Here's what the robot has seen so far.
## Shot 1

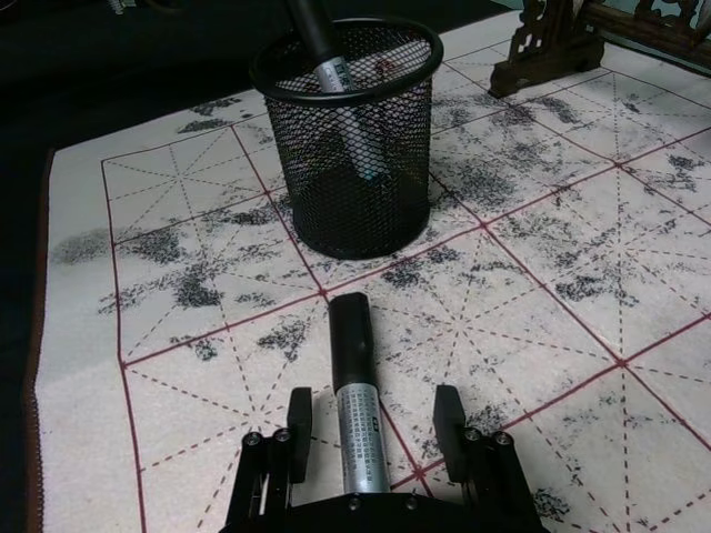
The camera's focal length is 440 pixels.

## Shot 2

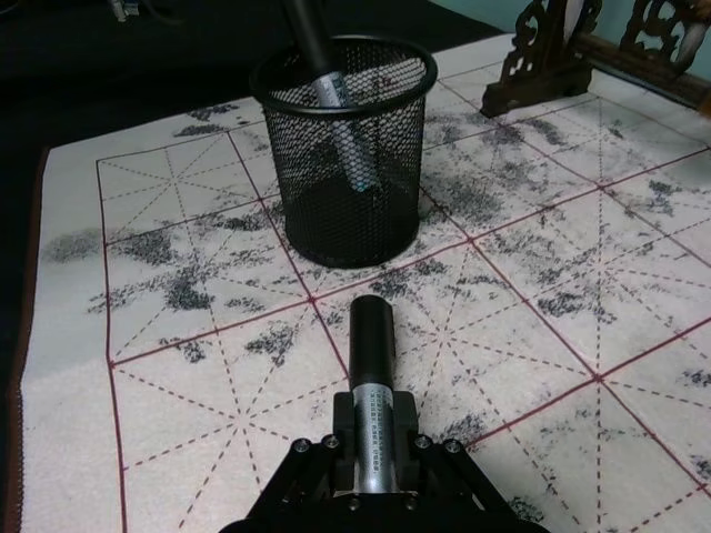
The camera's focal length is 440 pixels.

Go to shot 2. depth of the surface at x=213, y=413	19.1 cm
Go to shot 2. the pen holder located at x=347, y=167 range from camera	20.2 cm
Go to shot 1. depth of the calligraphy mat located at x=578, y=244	23.4 cm
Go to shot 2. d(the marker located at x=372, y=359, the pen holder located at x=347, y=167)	8.9 cm
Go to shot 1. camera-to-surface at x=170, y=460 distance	17.6 cm
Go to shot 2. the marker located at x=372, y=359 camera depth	16.9 cm
